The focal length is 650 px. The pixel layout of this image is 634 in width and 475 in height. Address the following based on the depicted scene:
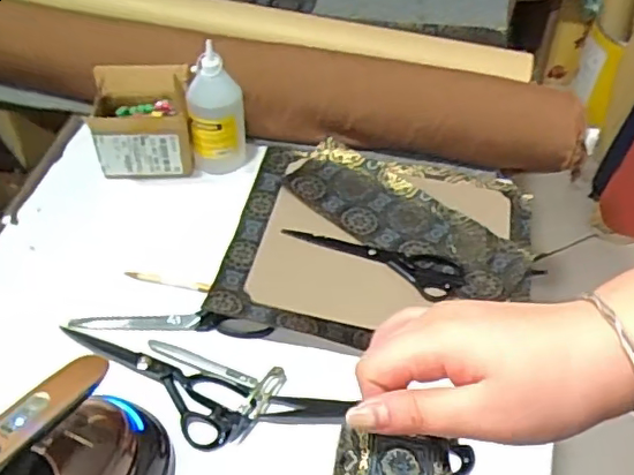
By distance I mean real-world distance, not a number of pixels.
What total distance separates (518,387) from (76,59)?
87.2 cm

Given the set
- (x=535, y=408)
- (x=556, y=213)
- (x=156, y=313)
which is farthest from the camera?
(x=556, y=213)

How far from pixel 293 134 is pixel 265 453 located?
48.2cm

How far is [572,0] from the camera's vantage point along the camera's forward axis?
211.0 centimetres

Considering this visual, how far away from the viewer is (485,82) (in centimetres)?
97.1

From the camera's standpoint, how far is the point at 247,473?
673 millimetres

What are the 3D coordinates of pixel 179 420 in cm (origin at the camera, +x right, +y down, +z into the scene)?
(-14.6, 19.3, 69.0)

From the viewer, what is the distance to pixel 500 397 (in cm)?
29.6

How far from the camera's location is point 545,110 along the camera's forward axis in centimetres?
94.7

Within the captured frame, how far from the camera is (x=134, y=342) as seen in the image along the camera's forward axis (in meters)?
0.759

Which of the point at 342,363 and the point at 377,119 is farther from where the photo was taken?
the point at 377,119

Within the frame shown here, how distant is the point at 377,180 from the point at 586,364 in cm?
67.0

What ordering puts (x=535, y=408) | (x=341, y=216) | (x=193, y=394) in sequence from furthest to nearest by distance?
(x=341, y=216) > (x=193, y=394) > (x=535, y=408)

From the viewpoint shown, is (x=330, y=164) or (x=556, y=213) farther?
(x=556, y=213)

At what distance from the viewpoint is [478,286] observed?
0.840 m

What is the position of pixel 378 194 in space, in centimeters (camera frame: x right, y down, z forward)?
(8.8, -6.2, 93.6)

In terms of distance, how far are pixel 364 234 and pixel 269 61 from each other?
11.21 inches

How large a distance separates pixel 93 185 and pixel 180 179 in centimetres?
12.0

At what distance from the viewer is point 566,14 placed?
7.081 ft

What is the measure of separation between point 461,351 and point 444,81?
28.85 inches

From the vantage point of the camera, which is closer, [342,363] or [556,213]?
[342,363]

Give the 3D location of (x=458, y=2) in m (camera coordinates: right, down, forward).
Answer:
(0.288, -0.479, 1.333)

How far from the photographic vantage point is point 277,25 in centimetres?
106.9
